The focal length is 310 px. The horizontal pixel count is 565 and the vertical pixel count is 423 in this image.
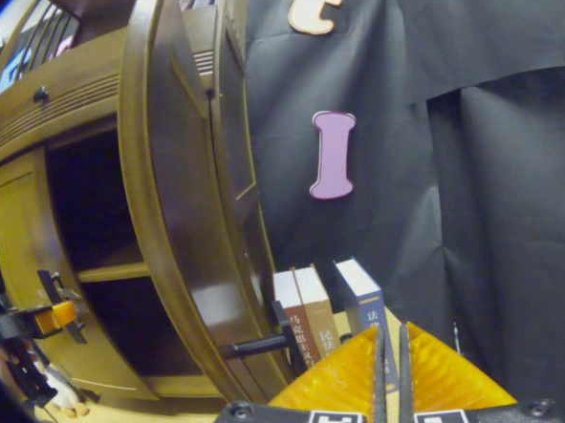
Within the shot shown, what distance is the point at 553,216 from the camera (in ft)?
1.41

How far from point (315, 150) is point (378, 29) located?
1.935 feet

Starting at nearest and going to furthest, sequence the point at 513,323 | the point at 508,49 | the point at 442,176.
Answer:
1. the point at 508,49
2. the point at 513,323
3. the point at 442,176

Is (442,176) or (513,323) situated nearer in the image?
(513,323)

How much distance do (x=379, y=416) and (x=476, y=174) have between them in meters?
0.76

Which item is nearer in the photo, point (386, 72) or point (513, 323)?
point (513, 323)

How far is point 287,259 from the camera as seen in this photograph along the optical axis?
3.482ft

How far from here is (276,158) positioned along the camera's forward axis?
98.5 centimetres

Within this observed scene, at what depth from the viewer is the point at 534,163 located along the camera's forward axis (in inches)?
17.70

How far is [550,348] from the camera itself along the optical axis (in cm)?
45.8

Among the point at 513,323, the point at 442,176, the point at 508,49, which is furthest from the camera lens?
the point at 442,176

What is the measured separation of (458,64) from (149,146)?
787mm

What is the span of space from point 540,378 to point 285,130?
115.6cm

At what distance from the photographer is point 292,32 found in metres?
0.89

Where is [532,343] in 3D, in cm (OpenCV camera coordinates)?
(59.5, 40.5, 51.7)

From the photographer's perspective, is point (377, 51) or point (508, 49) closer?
point (508, 49)

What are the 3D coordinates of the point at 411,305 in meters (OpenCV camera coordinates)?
(0.484, 0.427, 1.073)

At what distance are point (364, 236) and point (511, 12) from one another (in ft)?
3.03

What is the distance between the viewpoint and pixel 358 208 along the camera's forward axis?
105.3 centimetres

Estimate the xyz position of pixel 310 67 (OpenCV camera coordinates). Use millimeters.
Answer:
(58, -549, 934)

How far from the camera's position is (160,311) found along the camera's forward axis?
2.626 ft

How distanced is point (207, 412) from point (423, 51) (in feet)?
4.09

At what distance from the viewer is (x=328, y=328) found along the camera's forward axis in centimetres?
45.0
